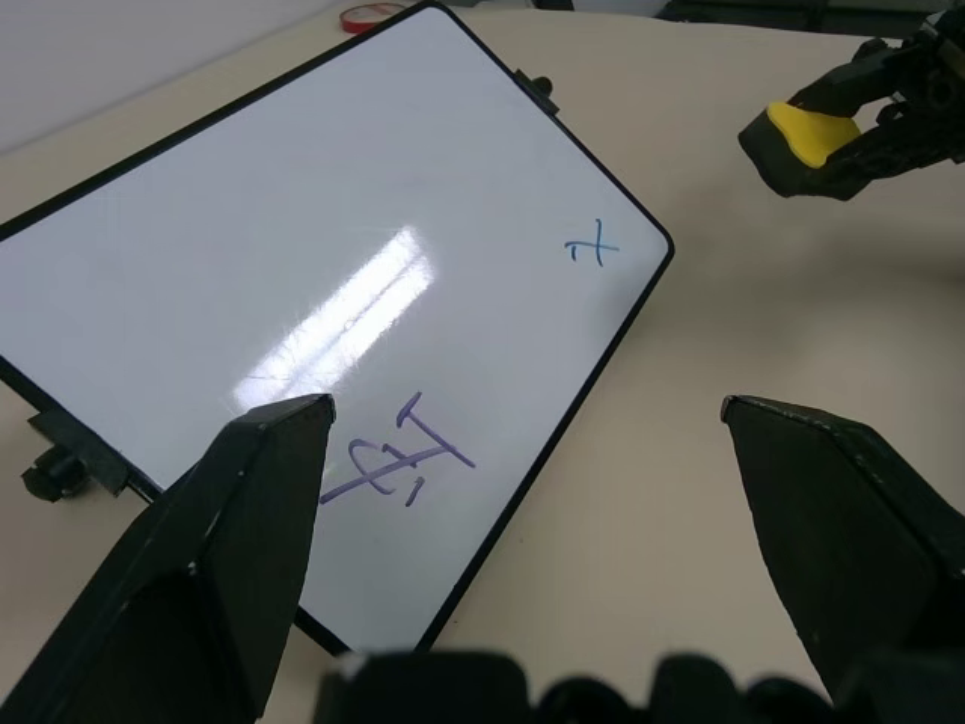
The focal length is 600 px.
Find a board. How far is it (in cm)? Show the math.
Location: (380, 233)
Edges: (162, 142), (544, 459)
Span in the image = √((544 - 162)² + (459 - 142)²) = 496 px
Actual span ≈ 20.6 cm
Depth = focal length · actual span / span in the image = 600 · 20.6 / 496 = 24.9 cm
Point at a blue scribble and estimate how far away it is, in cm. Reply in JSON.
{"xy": [570, 245], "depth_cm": 32.8}
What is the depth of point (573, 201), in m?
0.343
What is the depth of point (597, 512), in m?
0.256
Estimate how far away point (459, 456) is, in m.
0.247
